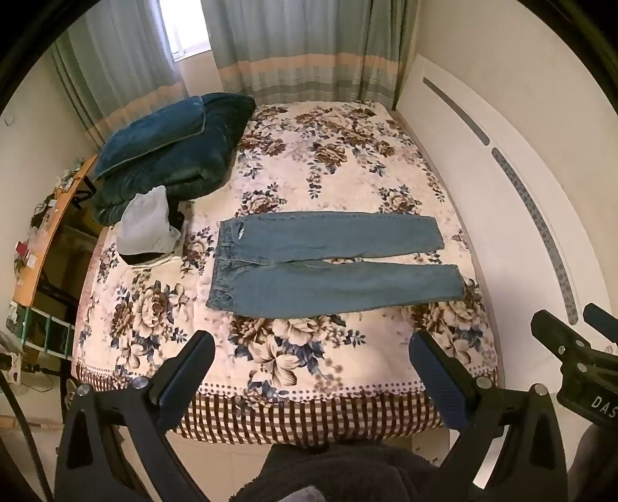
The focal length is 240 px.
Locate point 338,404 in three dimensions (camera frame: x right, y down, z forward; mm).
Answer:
(78, 393, 578)

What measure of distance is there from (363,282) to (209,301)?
1.647 ft

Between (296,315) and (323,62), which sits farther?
(323,62)

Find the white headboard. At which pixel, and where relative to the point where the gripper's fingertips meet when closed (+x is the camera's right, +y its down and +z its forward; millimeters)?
(483,201), offset (727, -293, 661)

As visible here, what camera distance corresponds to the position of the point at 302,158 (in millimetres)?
1038

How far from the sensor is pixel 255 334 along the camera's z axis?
679 mm

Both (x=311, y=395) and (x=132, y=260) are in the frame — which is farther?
(x=132, y=260)

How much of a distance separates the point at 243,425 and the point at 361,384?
358 millimetres

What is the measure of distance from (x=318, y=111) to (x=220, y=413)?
1570 millimetres

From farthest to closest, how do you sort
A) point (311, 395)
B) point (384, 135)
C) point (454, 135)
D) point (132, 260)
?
point (384, 135) > point (454, 135) > point (132, 260) > point (311, 395)

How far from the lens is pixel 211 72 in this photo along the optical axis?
1.215 m

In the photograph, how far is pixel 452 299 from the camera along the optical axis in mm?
722

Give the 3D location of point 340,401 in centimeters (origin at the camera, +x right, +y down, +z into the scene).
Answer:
(8.3, 38.6, 58.1)

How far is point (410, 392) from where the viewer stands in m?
0.583

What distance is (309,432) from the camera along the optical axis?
0.527 meters

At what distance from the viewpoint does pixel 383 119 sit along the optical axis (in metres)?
1.238

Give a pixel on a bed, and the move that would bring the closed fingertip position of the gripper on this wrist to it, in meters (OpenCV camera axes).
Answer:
(328,371), offset (0.052, 0.273, 0.498)

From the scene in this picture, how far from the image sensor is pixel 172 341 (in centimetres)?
66.6

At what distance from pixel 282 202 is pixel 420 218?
0.557 metres
